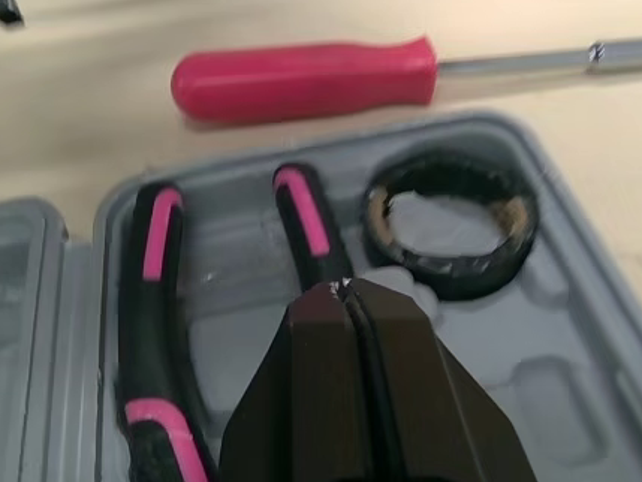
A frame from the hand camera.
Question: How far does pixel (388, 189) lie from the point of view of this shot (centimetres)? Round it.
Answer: approx. 17 cm

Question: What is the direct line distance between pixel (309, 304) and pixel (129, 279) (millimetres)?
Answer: approx. 84 mm

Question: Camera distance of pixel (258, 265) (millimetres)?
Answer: approx. 182 mm

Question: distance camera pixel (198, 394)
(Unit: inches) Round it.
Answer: approx. 6 in

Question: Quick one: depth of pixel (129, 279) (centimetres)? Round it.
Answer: approx. 15 cm

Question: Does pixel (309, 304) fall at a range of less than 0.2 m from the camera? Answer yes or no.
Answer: yes

